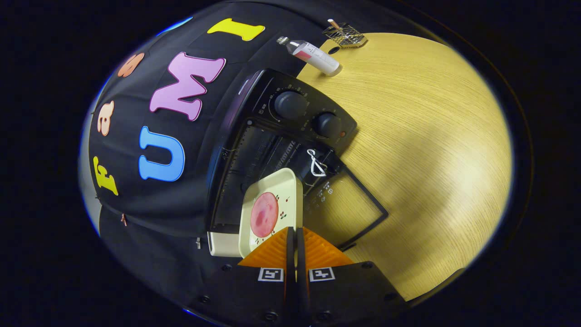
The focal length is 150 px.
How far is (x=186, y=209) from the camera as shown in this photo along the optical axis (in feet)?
2.37

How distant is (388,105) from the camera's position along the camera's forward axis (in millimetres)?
196

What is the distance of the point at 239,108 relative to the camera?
0.457 ft

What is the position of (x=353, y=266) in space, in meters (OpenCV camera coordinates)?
(0.033, 0.063, 0.062)

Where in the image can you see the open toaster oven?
(290, 131)

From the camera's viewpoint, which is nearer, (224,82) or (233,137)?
(233,137)

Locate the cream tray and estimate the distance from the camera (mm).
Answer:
(272,206), 205 mm

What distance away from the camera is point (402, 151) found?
0.568ft

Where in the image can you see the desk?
[430,159]

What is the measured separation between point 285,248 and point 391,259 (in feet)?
0.55

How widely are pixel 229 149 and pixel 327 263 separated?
0.536 ft

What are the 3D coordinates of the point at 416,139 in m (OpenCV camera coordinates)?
(0.173, -0.049, 0.154)

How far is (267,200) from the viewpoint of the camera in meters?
0.22

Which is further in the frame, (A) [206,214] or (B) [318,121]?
(A) [206,214]

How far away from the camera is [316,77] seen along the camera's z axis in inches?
15.42

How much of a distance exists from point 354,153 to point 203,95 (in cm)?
67.3

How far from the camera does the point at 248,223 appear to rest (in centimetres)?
23.8

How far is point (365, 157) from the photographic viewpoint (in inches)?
8.93

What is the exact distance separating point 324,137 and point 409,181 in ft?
0.47

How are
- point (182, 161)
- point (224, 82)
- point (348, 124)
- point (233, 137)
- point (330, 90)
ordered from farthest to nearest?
point (182, 161)
point (224, 82)
point (330, 90)
point (348, 124)
point (233, 137)
